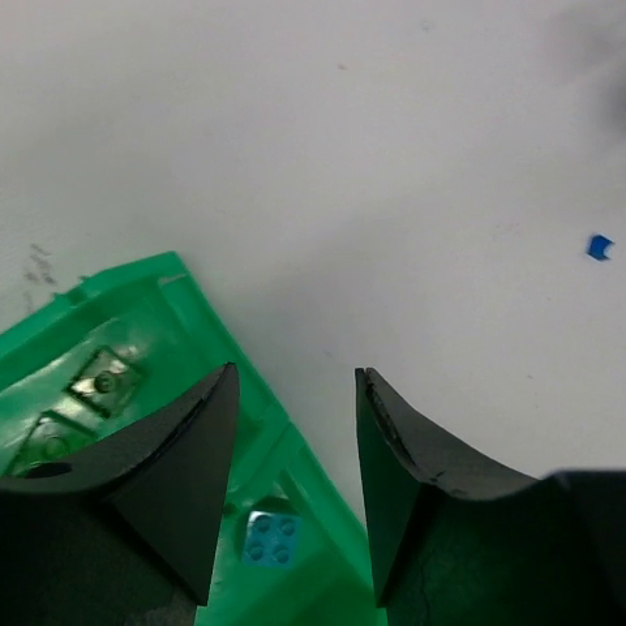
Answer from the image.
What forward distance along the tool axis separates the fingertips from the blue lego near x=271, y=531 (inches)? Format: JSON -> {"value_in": 0.5}
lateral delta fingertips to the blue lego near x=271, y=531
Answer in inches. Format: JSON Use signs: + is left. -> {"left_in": 0.8}
